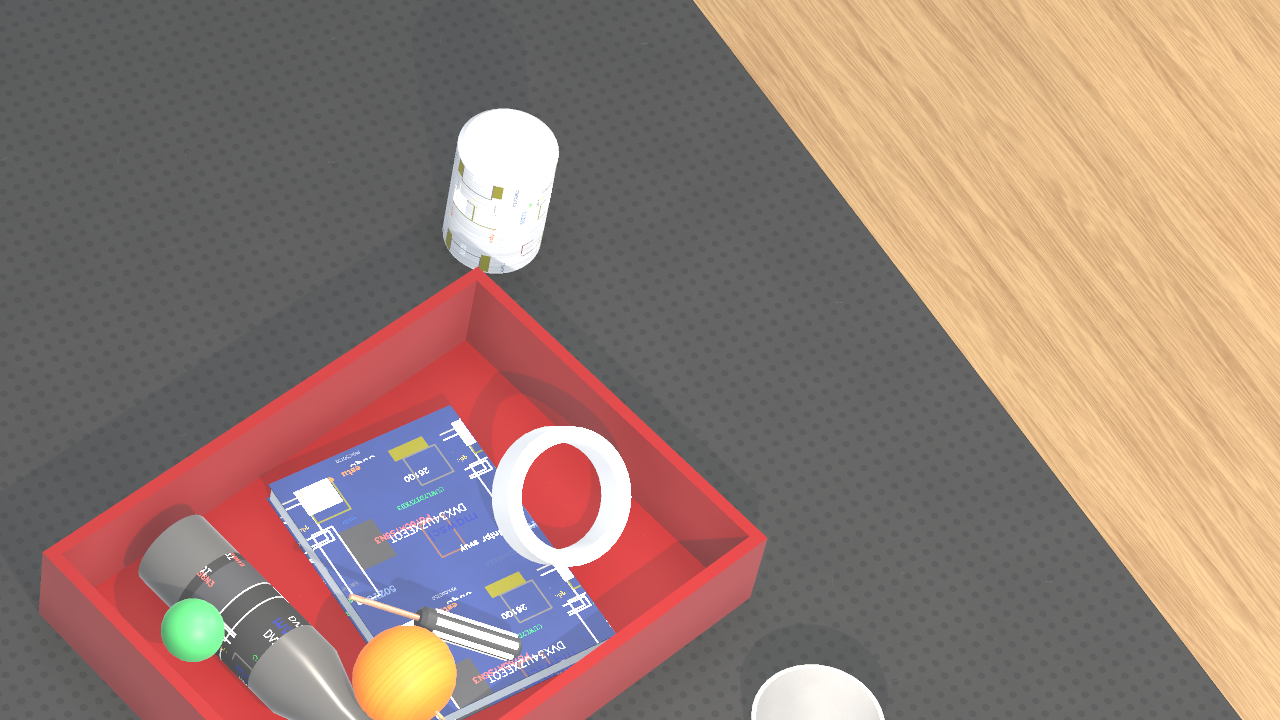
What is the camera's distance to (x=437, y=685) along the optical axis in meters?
2.944

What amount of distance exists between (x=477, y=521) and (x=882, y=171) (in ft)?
4.410

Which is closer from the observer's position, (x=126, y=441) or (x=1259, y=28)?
(x=126, y=441)

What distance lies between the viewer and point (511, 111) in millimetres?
3219

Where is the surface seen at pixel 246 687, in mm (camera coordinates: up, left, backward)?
(-224, 269, -3020)

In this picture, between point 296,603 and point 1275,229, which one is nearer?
point 296,603

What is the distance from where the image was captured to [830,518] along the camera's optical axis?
125.14 inches

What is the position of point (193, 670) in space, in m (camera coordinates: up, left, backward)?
(-0.213, 0.306, -3.022)

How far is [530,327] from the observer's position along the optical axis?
123.94 inches

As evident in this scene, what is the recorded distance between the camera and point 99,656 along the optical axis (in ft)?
9.824

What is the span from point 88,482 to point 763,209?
572 millimetres

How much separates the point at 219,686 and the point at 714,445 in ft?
1.380

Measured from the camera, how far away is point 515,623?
3.061 meters

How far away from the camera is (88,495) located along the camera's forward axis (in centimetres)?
309.9

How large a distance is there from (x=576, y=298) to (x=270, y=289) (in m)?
0.226

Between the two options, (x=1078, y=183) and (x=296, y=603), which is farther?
(x=1078, y=183)

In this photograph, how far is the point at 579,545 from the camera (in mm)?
3090
